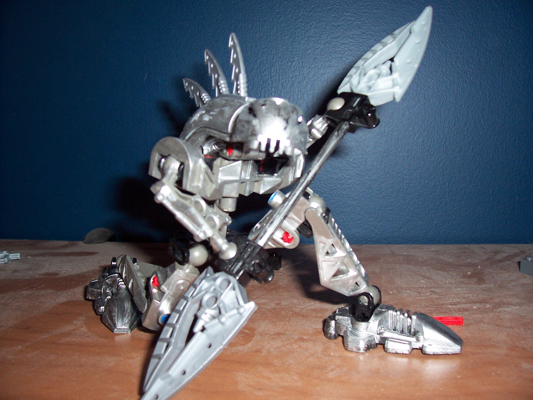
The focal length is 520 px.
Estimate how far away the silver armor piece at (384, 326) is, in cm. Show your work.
Endpoints: (323, 331), (457, 334)
True span ≈ 6.6 cm
Span in pixels = √((457 − 323)² + (334 − 331)²) = 134 px
Depth = focal length × true span / span in pixels = 520 × 6.6 / 134 = 25.6 cm
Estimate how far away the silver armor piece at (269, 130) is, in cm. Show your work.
Endpoints: (233, 128), (308, 128)
True span ≈ 3.4 cm
Span in pixels = 308 − 233 = 75 px
Depth = focal length × true span / span in pixels = 520 × 3.4 / 75 = 23.6 cm
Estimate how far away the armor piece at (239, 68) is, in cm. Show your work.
Endpoints: (234, 33), (240, 95)
True span ≈ 3.0 cm
Span in pixels = √((240 − 234)² + (95 − 33)²) = 62 px
Depth = focal length × true span / span in pixels = 520 × 3.0 / 62 = 25.2 cm
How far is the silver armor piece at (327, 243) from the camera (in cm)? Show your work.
Endpoints: (282, 222), (369, 285)
True span ≈ 5.2 cm
Span in pixels = √((369 − 282)² + (285 − 222)²) = 107 px
Depth = focal length × true span / span in pixels = 520 × 5.2 / 107 = 25.3 cm
